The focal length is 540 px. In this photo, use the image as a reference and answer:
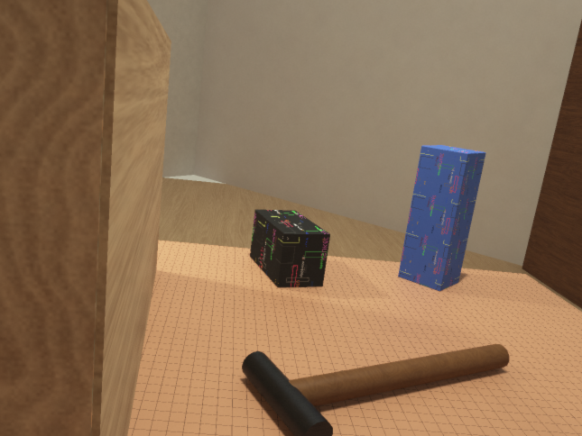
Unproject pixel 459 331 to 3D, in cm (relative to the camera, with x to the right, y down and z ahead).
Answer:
(20.4, 13.9, 67.2)

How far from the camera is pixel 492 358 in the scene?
1.867 ft

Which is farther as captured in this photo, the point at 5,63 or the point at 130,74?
the point at 130,74

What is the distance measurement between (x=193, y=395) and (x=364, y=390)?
0.152 metres

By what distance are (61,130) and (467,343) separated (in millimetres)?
566

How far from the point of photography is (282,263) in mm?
725

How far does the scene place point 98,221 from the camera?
200 mm

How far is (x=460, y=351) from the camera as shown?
0.560 m

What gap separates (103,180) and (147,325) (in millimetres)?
408

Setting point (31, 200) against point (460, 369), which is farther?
point (460, 369)

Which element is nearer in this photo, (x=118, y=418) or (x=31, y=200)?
(x=31, y=200)

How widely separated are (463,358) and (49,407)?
0.436 m

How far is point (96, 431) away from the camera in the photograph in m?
0.224

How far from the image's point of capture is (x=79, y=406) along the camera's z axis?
0.217m

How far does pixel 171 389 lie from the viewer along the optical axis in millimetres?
466

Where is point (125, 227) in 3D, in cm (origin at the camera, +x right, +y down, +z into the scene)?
(-8.4, 0.5, 26.9)

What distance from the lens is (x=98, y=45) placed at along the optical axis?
0.601 feet
